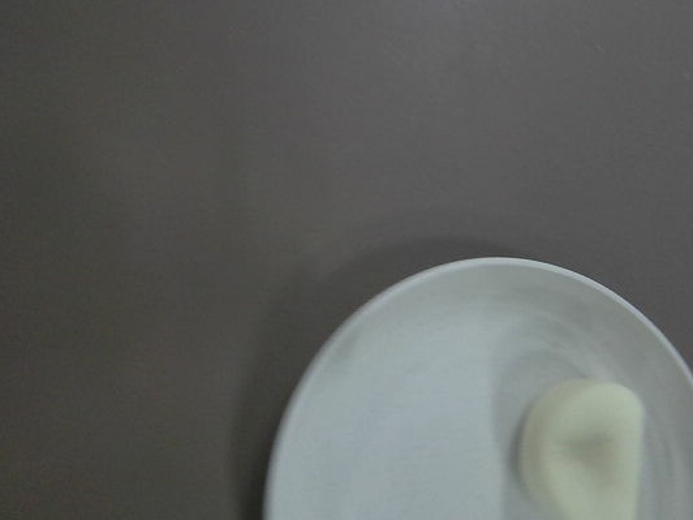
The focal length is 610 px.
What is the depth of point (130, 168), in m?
0.259
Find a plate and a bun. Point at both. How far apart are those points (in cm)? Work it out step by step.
Plate: pixel (379, 339), depth ≈ 25.4 cm
Bun: pixel (586, 451), depth ≈ 26.0 cm
Offset in the image plane ≈ 10.1 cm
Depth offset = 26.0 − 25.4 = 0.6 cm
Total distance = √(offset in the image plane² + depth offset²) = √(10.1² + 0.6²) = 10.1 cm
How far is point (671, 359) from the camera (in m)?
0.278
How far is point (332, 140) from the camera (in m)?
0.278
